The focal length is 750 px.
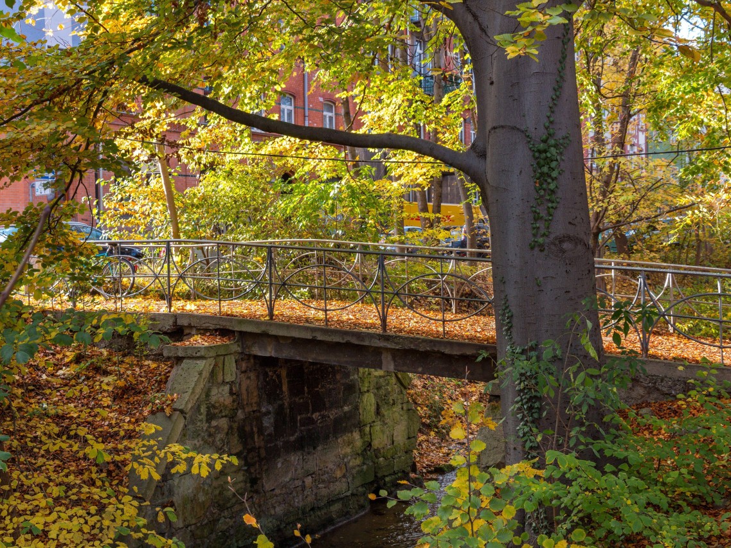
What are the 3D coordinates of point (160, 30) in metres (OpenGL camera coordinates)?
(-1.90, 2.26, -6.97)

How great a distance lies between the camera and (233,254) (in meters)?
12.4

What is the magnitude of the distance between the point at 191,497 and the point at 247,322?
2388 mm

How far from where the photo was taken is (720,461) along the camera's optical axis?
614cm

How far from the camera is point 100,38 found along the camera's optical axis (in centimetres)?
693

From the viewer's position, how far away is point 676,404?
25.0ft

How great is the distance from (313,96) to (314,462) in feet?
65.2

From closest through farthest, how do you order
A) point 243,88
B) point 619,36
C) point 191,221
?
point 243,88
point 619,36
point 191,221

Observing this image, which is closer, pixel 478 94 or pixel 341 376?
pixel 478 94

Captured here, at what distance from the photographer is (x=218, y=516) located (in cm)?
1024

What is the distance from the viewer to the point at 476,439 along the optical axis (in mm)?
3692

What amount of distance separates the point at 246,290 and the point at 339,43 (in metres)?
4.54

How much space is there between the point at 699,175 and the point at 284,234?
9731mm

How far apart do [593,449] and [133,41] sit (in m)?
5.17

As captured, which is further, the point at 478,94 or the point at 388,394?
the point at 388,394

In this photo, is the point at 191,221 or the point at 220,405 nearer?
the point at 220,405

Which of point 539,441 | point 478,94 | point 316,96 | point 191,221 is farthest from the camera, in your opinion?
point 316,96

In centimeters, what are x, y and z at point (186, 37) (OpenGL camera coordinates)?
(-172, 226, -720)

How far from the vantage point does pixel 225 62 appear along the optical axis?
8480mm

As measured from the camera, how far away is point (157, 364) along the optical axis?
1053 cm

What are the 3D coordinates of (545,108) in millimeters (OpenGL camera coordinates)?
(1525, 1400, -6399)

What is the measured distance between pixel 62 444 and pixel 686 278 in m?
13.6

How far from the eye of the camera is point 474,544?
3.27 metres
